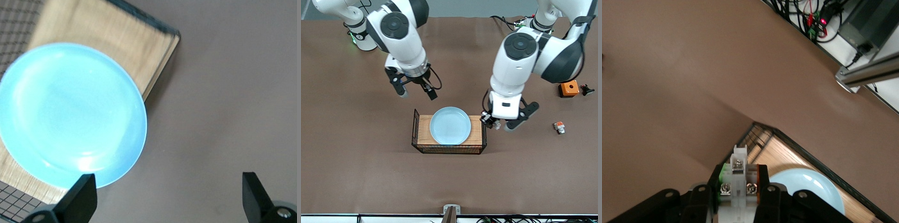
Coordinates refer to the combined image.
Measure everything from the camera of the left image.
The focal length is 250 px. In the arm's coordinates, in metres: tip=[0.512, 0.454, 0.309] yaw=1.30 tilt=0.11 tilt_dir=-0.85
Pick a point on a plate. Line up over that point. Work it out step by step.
Plate: pixel (72, 114)
Spot straight below the gripper: (188, 84)
Error right in the image: about -0.140 m
Error up in the image: about -0.006 m
Image right, in the arm's axes = (cos(yaw), sin(yaw)) = (cos(1.30), sin(1.30)) = (0.267, 0.964)
Image up, in the arm's axes = (-sin(yaw), cos(yaw)) = (-0.964, 0.267)
Move = error right * image right + error up * image up = -0.140 * (0.267, 0.964) + (-0.006) * (-0.964, 0.267) = (-0.032, -0.137) m
Goal = tip + move = (0.512, 0.454) + (-0.032, -0.137) = (0.480, 0.317) m
Length of the move = sqrt((-0.032)^2 + (-0.137)^2) = 0.141 m
Lined up before moving (within 0.02 m)? 0.141 >= 0.02, so no
